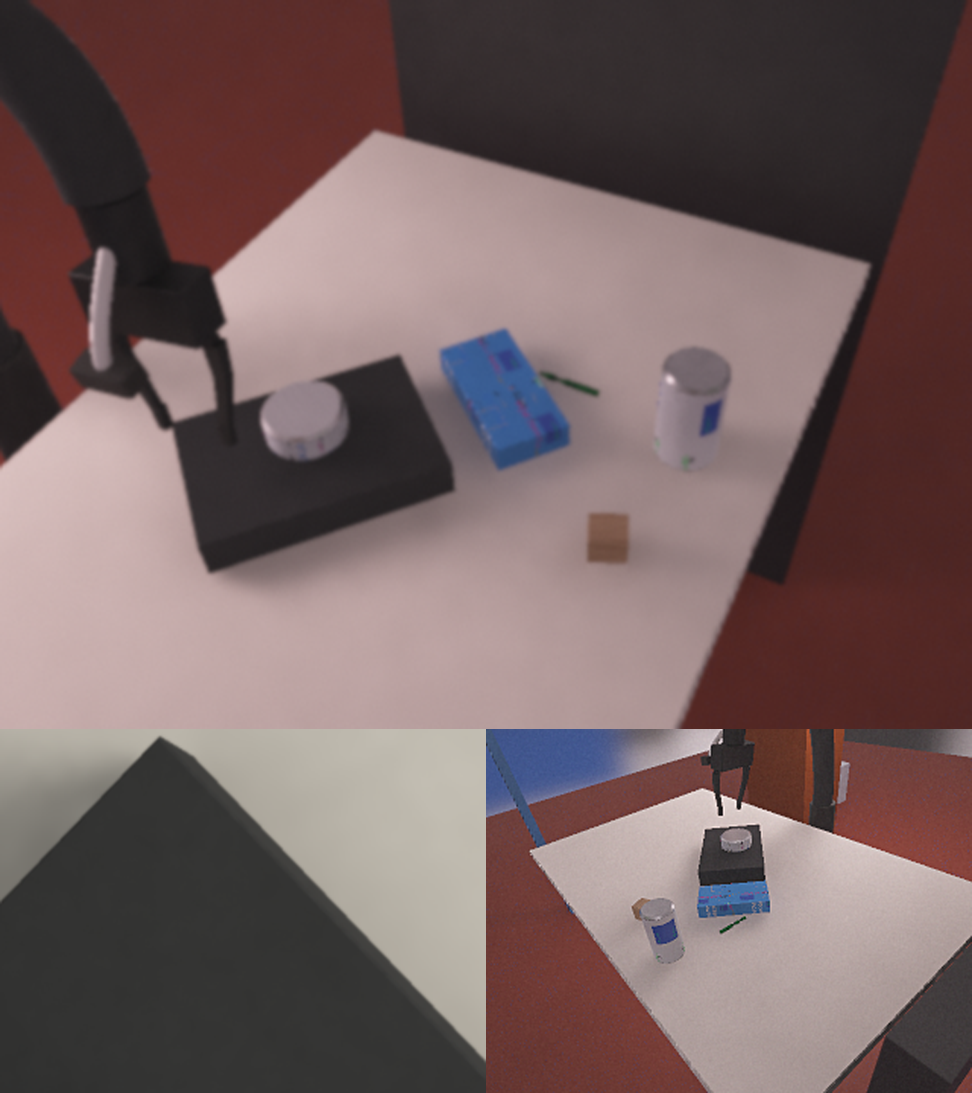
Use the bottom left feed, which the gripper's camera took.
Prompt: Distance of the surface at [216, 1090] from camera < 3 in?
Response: No

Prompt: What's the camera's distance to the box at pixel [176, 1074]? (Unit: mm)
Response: 191 mm

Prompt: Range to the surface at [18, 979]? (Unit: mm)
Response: 194 mm

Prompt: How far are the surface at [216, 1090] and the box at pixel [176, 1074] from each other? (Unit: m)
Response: 0.011 m

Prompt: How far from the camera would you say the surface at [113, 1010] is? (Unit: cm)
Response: 19.2 cm

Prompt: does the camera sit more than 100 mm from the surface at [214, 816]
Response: Yes

